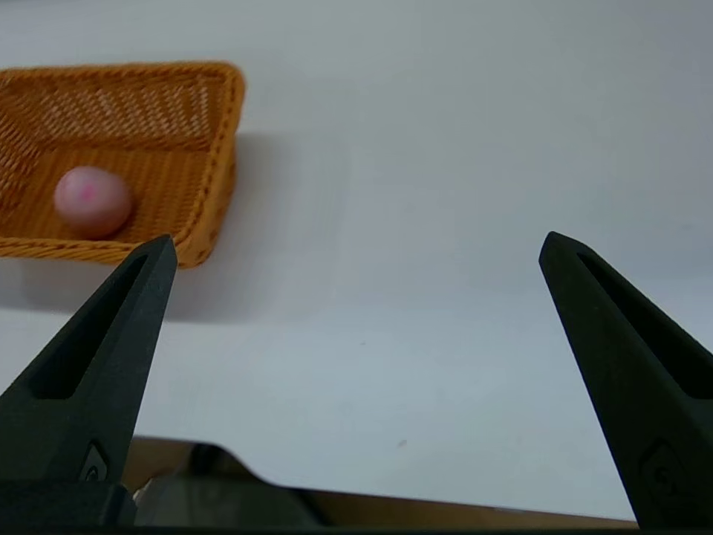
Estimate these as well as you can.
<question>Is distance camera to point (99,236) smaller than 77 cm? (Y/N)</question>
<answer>Y</answer>
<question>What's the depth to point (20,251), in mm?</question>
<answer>It's about 347 mm away.</answer>
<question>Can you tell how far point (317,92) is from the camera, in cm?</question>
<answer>Looks like 49.0 cm.</answer>
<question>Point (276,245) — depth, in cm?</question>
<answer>Roughly 41.3 cm.</answer>
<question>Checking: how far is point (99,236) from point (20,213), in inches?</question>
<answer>Roughly 4.5 in.</answer>
